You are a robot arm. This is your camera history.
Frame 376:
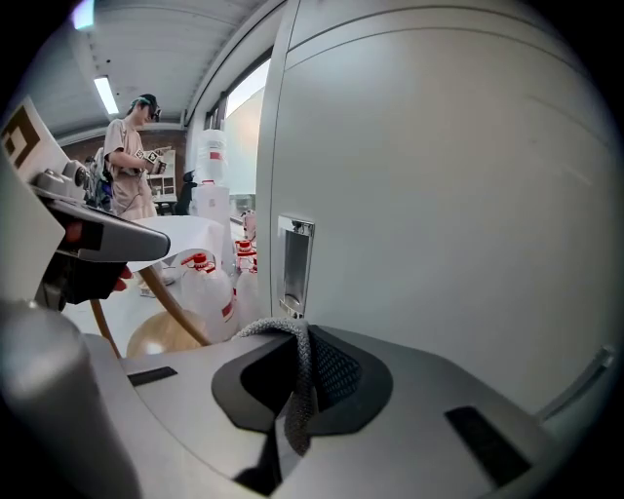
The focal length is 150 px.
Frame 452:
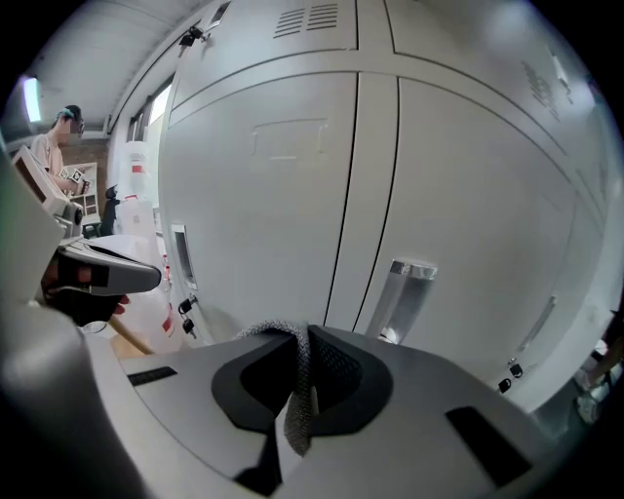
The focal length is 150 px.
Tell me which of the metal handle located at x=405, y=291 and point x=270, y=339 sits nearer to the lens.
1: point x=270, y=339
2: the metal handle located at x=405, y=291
1
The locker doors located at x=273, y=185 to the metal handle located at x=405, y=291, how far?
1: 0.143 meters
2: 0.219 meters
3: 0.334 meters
1
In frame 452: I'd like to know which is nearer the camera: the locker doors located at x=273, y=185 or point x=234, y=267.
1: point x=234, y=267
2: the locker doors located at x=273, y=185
2
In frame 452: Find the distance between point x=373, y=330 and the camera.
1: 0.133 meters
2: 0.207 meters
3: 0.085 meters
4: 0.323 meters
1
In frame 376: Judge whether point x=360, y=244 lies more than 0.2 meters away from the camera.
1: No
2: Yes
1
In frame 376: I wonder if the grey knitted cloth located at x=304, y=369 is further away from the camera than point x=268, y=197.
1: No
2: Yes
1
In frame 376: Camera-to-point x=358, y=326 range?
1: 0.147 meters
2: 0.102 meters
2
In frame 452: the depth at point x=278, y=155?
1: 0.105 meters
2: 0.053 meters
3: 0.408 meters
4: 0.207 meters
1
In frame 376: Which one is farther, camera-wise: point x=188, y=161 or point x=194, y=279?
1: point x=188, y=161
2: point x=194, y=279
1
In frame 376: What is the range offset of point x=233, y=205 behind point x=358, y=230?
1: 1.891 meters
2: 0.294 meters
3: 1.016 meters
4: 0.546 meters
1
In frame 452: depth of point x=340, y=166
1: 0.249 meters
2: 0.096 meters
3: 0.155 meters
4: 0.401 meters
2
